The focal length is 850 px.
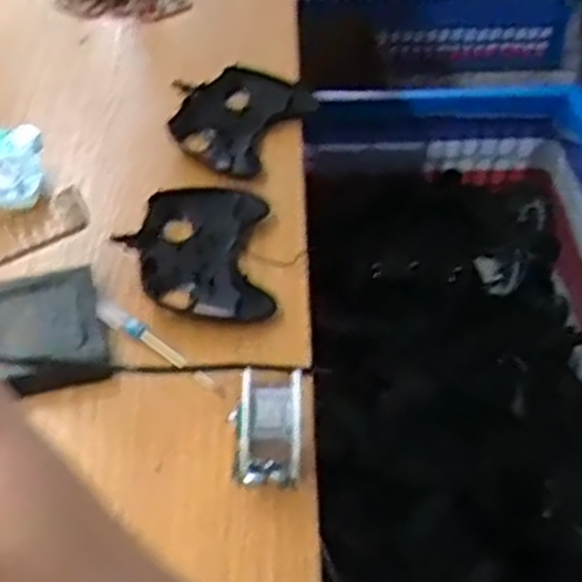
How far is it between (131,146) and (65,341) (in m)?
0.206

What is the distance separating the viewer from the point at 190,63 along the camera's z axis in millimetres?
875

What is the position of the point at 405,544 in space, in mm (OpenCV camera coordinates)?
(128, 290, 1013)

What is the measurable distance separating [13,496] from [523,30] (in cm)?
224.2

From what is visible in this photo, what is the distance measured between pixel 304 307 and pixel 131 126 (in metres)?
0.227

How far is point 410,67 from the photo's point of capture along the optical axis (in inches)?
89.24

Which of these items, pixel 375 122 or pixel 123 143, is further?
pixel 375 122

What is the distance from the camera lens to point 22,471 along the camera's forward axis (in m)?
0.145

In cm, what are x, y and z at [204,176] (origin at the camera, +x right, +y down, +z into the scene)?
(-6.7, -8.7, 64.3)

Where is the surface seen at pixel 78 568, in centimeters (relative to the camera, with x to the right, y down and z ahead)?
(-3.7, 4.8, 14.8)

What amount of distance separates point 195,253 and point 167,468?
0.591 feet

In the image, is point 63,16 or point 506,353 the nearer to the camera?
point 63,16

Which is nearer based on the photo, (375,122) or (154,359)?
(154,359)

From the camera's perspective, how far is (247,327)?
21.38 inches

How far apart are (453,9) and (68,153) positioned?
168.0 cm

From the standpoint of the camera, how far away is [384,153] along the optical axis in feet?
4.473

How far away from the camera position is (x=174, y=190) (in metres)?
0.608

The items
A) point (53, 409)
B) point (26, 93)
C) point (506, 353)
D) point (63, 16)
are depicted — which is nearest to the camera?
point (53, 409)

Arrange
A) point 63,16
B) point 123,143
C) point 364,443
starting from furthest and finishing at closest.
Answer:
point 364,443
point 63,16
point 123,143

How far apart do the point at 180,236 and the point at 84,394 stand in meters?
0.141

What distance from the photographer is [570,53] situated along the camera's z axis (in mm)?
2276

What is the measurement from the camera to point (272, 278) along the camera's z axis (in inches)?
22.86

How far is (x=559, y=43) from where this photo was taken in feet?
7.362
